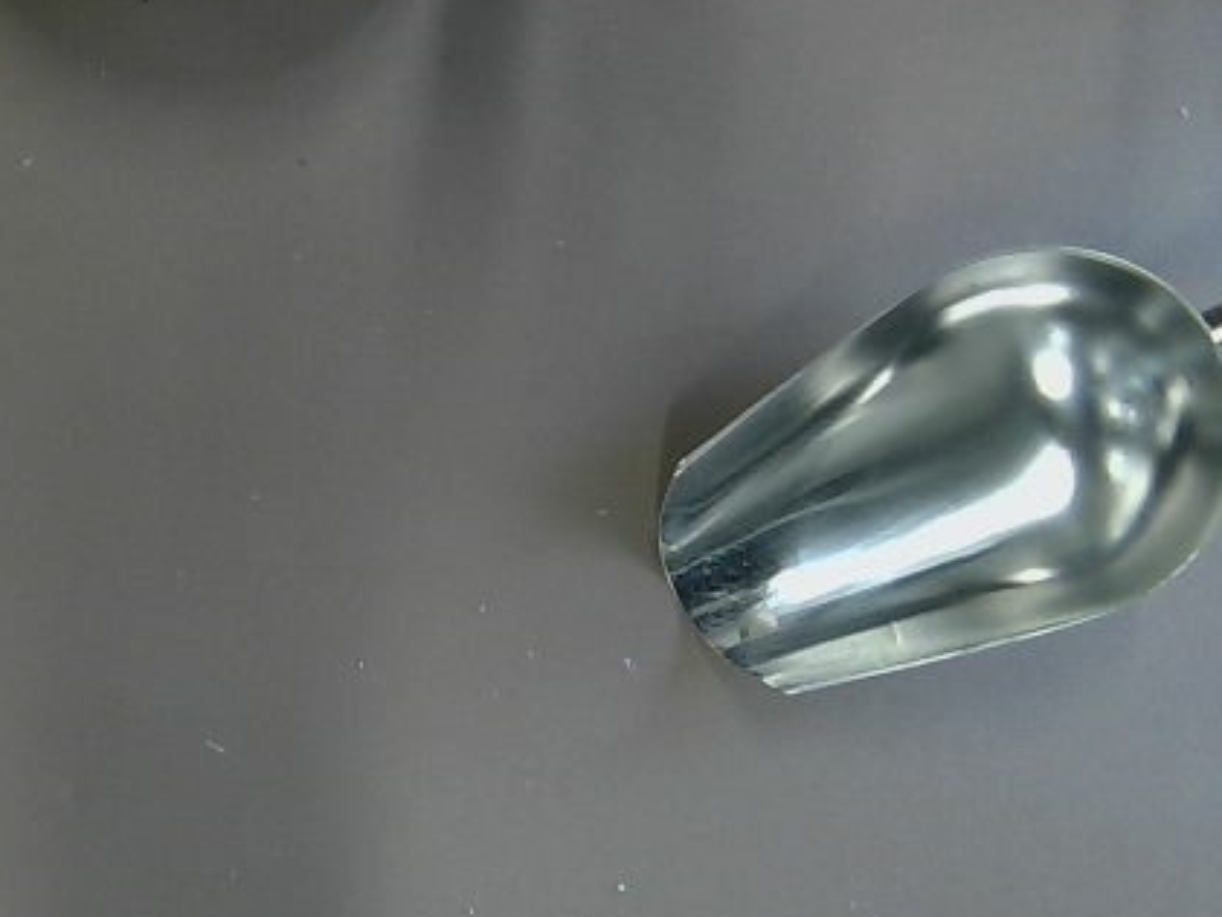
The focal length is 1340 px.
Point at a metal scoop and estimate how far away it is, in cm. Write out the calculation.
Location: (947, 471)
Edges: (990, 261), (1107, 610)
Apparent span = √((1107 - 990)² + (610 - 261)²) = 368 px
Real span ≈ 9.7 cm
Distance from the camera = focal length × real span / apparent span = 1340 × 9.7 / 368 = 35.3 cm
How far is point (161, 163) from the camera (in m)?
0.383
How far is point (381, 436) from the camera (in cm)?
38.0
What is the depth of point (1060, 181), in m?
0.383
